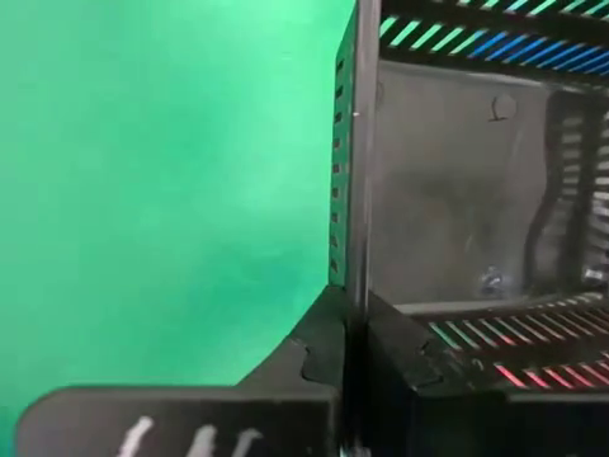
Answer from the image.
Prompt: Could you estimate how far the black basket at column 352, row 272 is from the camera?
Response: Close to 0.090 meters.

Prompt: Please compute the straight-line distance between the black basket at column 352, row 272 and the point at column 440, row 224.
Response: ~0.113 meters

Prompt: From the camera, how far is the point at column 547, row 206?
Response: Its depth is about 0.205 meters.

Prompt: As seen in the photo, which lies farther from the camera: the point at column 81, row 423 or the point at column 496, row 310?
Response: That would be the point at column 496, row 310.

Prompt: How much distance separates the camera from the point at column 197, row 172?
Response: 0.286 meters.

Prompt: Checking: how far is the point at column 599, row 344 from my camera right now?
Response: Depth: 0.181 meters.

